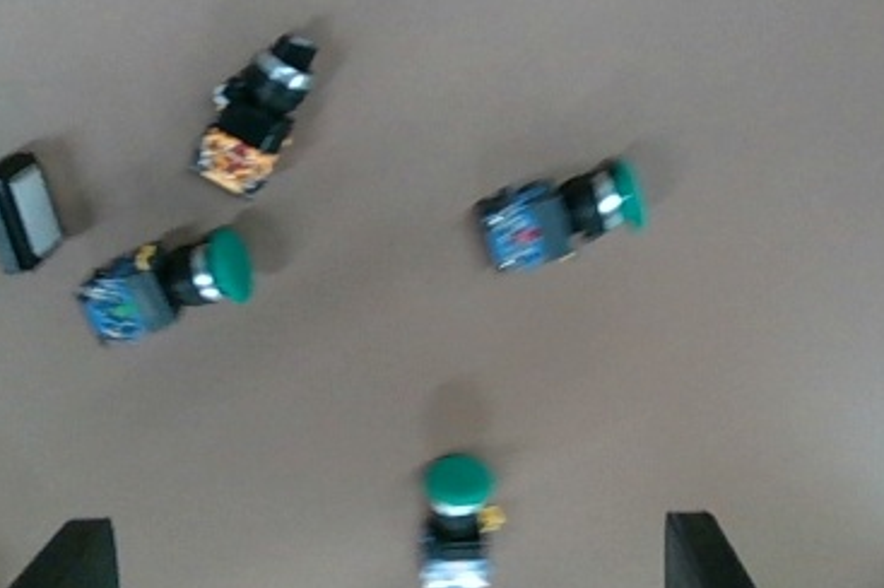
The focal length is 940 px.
| L/R of the green-capped button at 454,502 w.r.t. gripper | right |
| the green-capped button at 454,502 forward offset from fingertips along the gripper's pointing direction | 32.7 cm |
